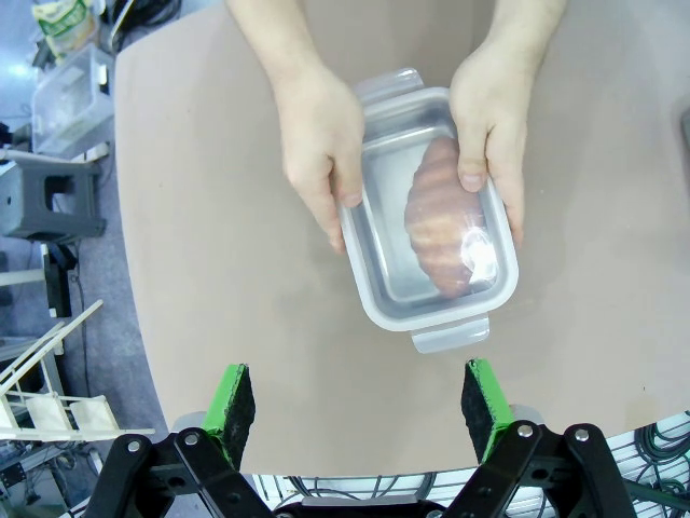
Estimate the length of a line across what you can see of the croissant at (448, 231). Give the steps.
Physical size ≈ 12.8 cm
Edges: (424, 154), (466, 290)
Size in the image = √((466 − 424)² + (290 − 154)²) = 142 px
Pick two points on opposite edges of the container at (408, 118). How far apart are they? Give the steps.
Physical size ≈ 13.2 cm
Edges: (343, 231), (495, 191)
Size in the image = √((495 − 343)² + (231 − 191)²) = 157 px
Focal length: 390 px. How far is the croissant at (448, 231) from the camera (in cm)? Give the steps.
Distance = focal length × physical size / size in the image = 390 × 12.8 / 142 = 35.2 cm
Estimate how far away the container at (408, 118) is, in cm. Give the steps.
Distance = focal length × physical size / size in the image = 390 × 13.2 / 157 = 32.8 cm
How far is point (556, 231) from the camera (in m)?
0.342
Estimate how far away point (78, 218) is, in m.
1.385
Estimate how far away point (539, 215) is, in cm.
34.5
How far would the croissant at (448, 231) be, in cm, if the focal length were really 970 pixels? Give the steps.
Distance = focal length × physical size / size in the image = 970 × 12.8 / 142 = 87.4 cm
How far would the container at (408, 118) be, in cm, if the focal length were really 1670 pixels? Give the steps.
Distance = focal length × physical size / size in the image = 1670 × 13.2 / 157 = 140.4 cm
